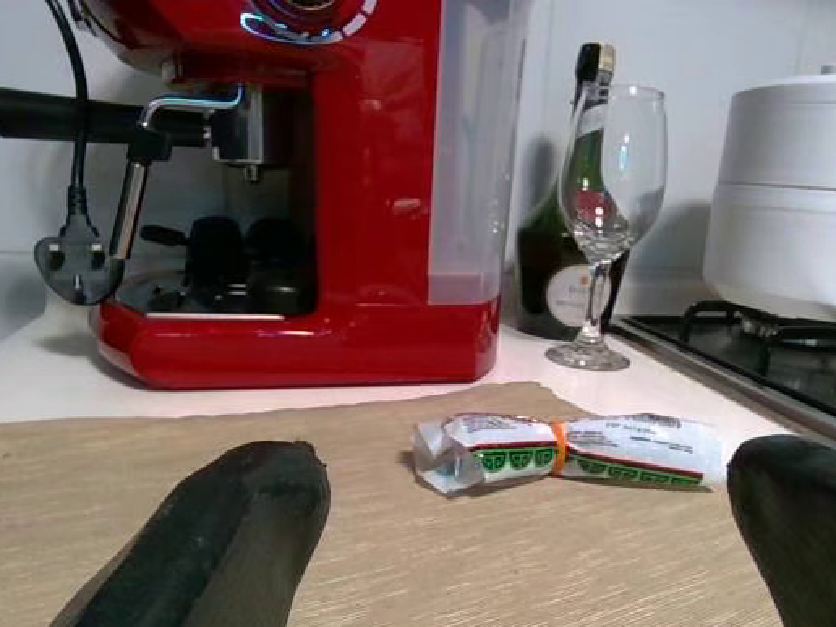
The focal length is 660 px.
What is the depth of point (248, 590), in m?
0.07
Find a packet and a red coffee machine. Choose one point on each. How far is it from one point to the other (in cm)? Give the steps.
Packet: pixel (464, 452), depth: about 27.1 cm
Red coffee machine: pixel (381, 101), depth: about 36.2 cm
Gap in the image plane: about 19.4 cm
Depth gap = 36.2 - 27.1 = 9.1 cm
Distance = sqrt(gap in the image plane^2 + depth gap^2) = sqrt(19.4^2 + 9.1^2) = 21.4 cm
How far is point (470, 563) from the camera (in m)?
0.23
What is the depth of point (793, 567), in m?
0.09
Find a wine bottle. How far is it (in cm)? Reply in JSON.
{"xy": [550, 260], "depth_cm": 54.9}
